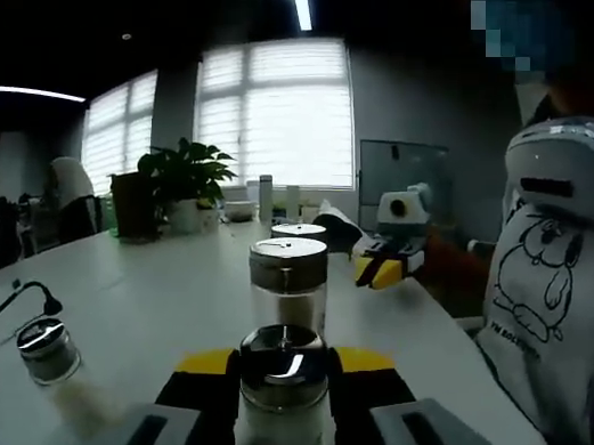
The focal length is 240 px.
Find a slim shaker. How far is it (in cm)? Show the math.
Pixel: (286, 264)
Edges: (252, 286), (325, 286)
Span in pixels = 325 - 252 = 73 px
True span ~ 4.8 cm
Distance from the camera = focal length * true span / span in pixels = 240 * 4.8 / 73 = 15.8 cm
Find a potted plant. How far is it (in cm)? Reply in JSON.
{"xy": [185, 175], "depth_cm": 81.2}
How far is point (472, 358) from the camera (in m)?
0.178
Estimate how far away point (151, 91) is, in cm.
238.3
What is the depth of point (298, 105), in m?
2.220
